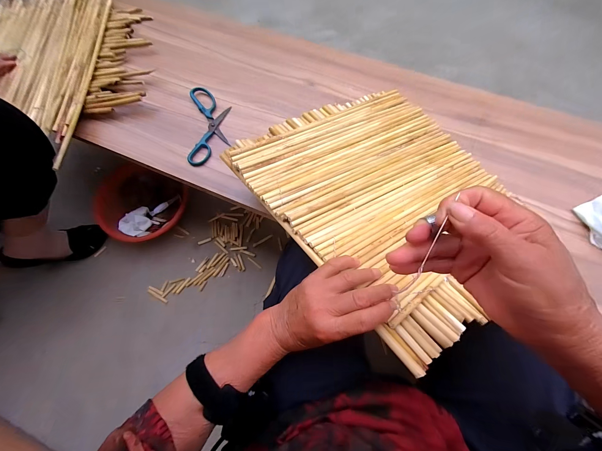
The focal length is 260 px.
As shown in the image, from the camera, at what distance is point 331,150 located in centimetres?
45.3

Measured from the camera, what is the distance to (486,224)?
0.562 ft

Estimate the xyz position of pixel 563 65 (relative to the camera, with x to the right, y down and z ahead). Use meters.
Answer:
(0.937, -0.572, 0.912)

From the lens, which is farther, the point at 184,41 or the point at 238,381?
the point at 184,41

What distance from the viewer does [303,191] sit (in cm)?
38.6

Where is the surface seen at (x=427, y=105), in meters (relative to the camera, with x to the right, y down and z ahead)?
(0.294, -0.279, 0.594)

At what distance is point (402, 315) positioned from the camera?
275mm

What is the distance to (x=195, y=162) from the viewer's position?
55.7 centimetres

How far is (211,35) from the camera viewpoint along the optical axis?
2.172ft

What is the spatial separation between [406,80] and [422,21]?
0.726m

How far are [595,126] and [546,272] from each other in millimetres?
680

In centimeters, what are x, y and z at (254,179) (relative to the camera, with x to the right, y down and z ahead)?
(-7.1, -7.0, 38.8)

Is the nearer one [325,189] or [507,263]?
[507,263]

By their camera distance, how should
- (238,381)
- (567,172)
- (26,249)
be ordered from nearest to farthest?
(238,381) < (567,172) < (26,249)

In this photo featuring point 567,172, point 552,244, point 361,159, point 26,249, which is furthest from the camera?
point 26,249

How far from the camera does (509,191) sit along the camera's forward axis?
1.711ft

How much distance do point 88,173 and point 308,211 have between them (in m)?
0.858

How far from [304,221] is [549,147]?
0.587 m

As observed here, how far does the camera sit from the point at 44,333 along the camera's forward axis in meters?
0.719

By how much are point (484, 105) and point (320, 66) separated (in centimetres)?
39.6

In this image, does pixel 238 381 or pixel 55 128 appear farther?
pixel 55 128

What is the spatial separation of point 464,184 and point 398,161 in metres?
0.133

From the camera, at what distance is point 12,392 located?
0.661m
